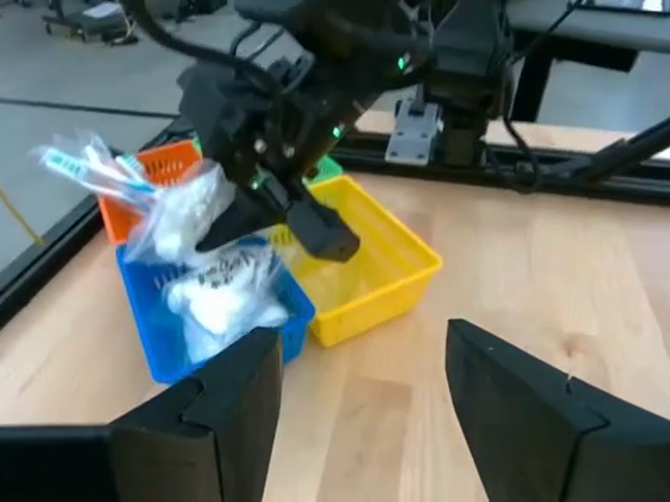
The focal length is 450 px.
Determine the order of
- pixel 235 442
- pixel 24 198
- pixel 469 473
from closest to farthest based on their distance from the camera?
pixel 235 442 → pixel 469 473 → pixel 24 198

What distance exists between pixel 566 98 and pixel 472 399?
3.168 m

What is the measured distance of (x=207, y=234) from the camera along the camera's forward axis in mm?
317

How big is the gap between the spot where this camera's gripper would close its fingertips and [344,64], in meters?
0.200

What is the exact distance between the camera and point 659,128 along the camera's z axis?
457mm

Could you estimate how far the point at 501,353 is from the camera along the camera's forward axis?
8.6cm

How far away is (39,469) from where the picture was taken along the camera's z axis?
36 millimetres

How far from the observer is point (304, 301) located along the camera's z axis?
31.7 centimetres

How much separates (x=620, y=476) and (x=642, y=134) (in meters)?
0.522

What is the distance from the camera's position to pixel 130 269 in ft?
1.189

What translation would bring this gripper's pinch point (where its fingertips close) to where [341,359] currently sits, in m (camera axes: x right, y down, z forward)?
(-0.002, 0.064, 0.243)

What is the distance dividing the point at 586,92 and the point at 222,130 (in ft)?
10.473

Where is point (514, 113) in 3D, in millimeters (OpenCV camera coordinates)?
(546, -420, 1396)

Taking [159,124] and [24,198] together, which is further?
[159,124]

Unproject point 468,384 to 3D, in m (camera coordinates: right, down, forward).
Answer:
(0.027, 0.027, 0.092)

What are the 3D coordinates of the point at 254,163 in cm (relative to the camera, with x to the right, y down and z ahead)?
(-5.0, -5.4, 28.1)

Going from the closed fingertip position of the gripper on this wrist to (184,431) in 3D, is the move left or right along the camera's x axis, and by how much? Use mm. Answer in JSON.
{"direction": "left", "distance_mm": 26}

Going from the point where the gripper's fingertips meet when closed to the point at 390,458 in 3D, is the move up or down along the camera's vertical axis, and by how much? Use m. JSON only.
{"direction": "down", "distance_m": 0.115}

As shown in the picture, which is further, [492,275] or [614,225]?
[614,225]

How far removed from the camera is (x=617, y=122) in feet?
8.404

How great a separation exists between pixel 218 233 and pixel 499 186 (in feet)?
1.149

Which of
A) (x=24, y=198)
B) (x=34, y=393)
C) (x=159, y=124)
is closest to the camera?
(x=34, y=393)

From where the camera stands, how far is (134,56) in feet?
11.730

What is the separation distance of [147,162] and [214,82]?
0.867ft

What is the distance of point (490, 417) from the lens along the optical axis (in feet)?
0.273

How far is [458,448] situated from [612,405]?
259 millimetres

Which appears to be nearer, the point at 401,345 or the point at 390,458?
the point at 390,458
